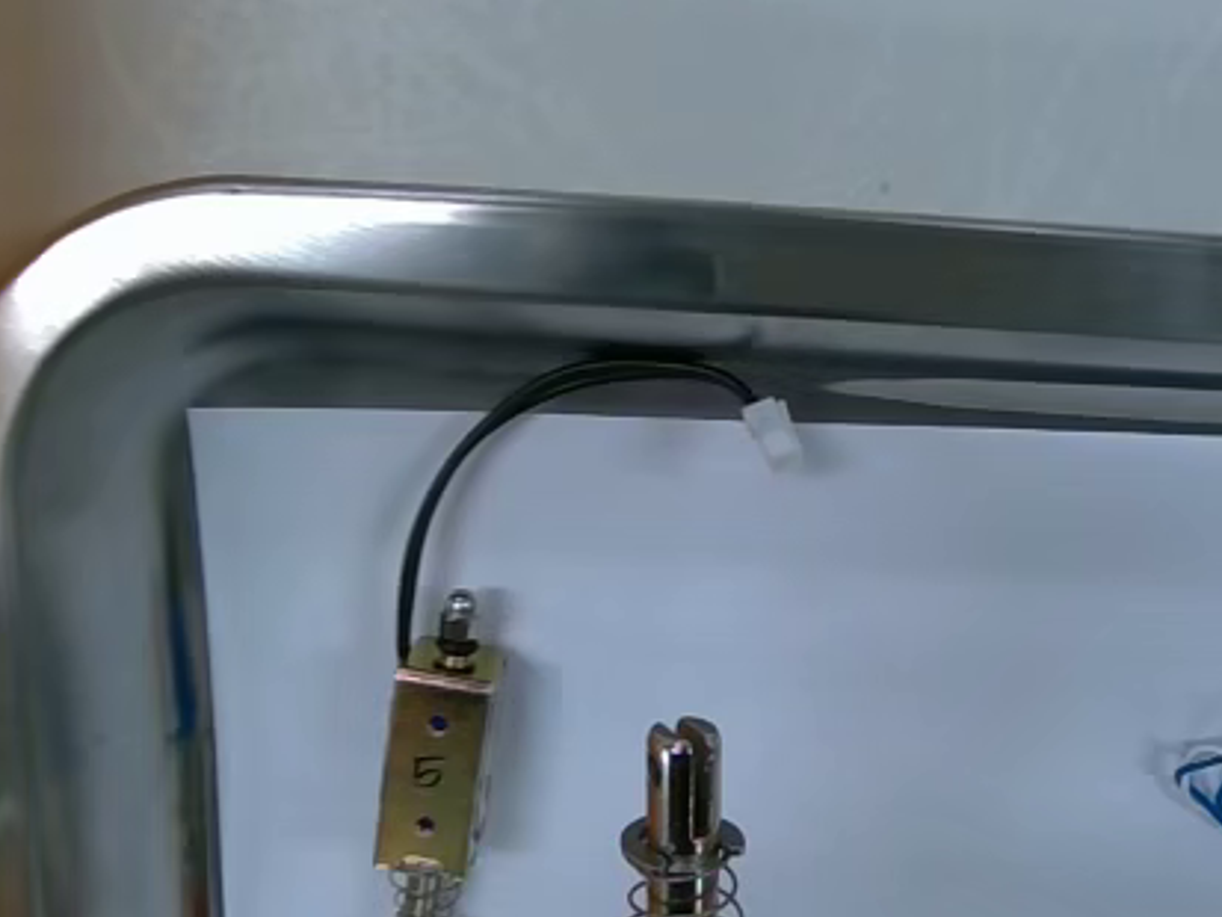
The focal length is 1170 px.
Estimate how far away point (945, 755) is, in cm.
17.9
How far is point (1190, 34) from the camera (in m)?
0.16
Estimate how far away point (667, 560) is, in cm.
17.0
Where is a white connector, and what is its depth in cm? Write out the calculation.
Pixel: (770, 424)
Edges: (758, 399), (791, 465)
Span in the image = √((791 - 758)² + (465 - 399)²) = 74 px
Physical span ≈ 1.1 cm
Depth = focal length · physical span / span in the image = 1170 · 1.1 / 74 = 17.4 cm
